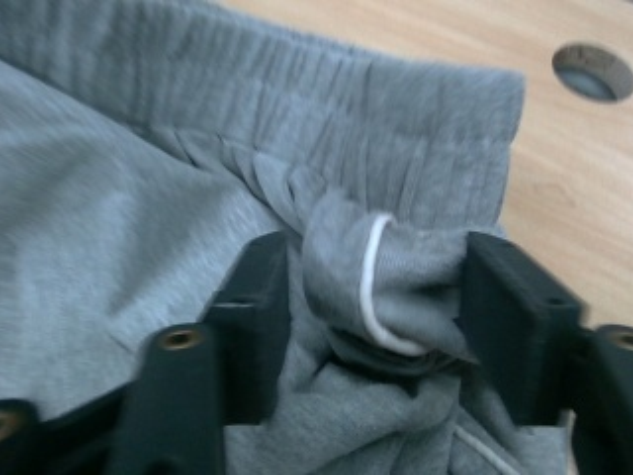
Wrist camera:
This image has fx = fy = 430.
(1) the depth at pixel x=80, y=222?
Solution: About 18.0 cm
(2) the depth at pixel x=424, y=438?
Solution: About 11.7 cm
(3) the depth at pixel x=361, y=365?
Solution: About 12.0 cm
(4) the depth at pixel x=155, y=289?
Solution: About 16.8 cm
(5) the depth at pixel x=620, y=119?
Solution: About 22.9 cm
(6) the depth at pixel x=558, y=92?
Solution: About 23.7 cm
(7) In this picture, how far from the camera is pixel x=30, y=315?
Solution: About 17.0 cm
